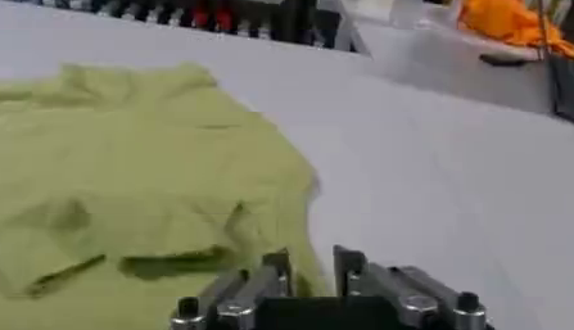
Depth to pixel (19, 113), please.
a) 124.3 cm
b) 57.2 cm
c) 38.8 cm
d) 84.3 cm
c
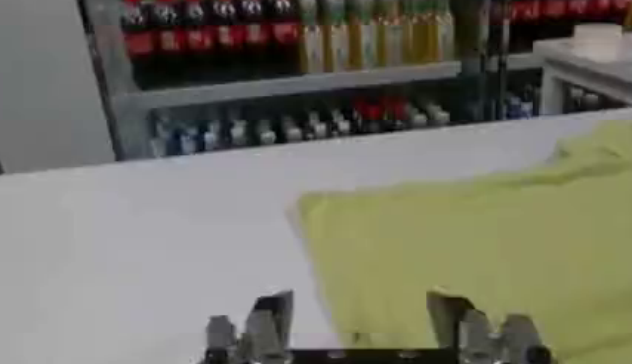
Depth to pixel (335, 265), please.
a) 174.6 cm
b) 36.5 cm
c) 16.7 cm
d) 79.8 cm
b
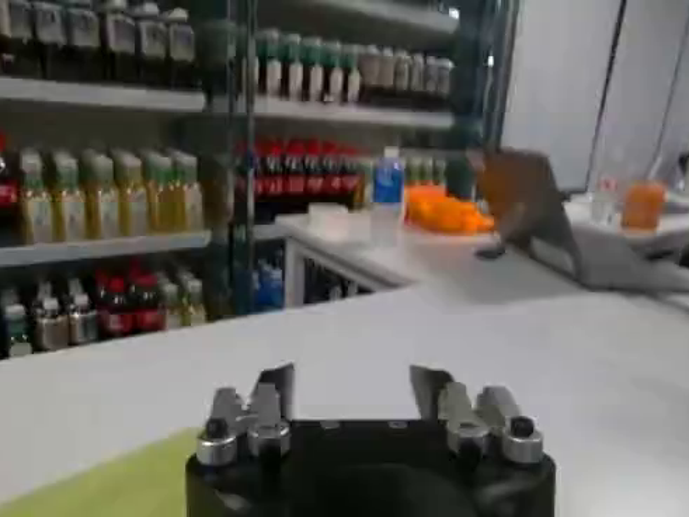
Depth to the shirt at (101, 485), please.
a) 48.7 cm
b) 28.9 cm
b
